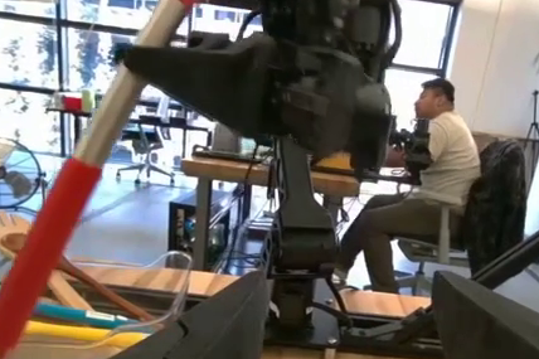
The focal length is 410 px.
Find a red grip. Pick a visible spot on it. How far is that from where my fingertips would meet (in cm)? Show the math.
Where the fingertips would meet: pixel (354, 289), depth ≈ 11.0 cm
Red grip: pixel (57, 218), depth ≈ 22.1 cm
Ahead = object depth − fingertip depth = 22.1 − 11.0 = 11.1 cm
Right of the fingertips ≈ -15.2 cm
Down from the fingertips ≈ -1.9 cm
Straight-line distance = √(ahead² + right² + down²) = √(11.1² + (-15.2)² + (-1.9)²) = 18.9 cm
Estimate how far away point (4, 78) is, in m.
3.932
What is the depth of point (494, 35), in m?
3.945
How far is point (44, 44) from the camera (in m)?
3.896
